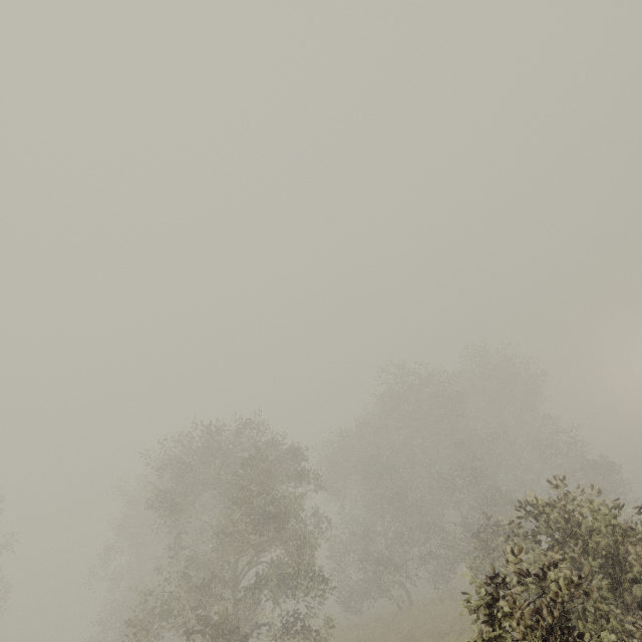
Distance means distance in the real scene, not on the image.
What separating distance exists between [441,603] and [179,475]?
20303 mm

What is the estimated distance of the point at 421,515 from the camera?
24844 millimetres

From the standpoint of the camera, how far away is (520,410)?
29500 millimetres

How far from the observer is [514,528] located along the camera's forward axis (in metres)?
7.86

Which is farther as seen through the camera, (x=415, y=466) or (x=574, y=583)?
(x=415, y=466)

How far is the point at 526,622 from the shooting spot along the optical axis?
3840mm

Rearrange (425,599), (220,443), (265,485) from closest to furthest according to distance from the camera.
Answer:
1. (265,485)
2. (220,443)
3. (425,599)

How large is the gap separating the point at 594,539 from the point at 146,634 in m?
16.7

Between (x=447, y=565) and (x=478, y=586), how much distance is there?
951 inches

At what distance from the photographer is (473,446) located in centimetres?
2897

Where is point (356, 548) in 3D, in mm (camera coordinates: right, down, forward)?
(2891, 18447, 26062)

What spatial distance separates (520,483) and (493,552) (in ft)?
59.3

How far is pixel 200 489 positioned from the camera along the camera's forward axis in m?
18.0

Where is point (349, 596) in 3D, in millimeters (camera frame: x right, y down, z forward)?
(2303, 22182, 25859)

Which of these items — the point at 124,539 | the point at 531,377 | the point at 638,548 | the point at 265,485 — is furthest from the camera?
the point at 531,377

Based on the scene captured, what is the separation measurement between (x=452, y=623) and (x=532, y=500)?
11.9 meters

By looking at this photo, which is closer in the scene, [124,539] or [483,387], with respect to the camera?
[124,539]

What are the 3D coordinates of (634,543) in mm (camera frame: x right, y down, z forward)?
(6008, 4259, 6152)

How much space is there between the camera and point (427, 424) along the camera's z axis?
25.8 meters

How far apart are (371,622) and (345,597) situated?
119 inches

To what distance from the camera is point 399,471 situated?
25.3 meters

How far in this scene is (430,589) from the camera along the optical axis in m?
31.2

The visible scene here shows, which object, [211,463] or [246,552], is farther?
[211,463]
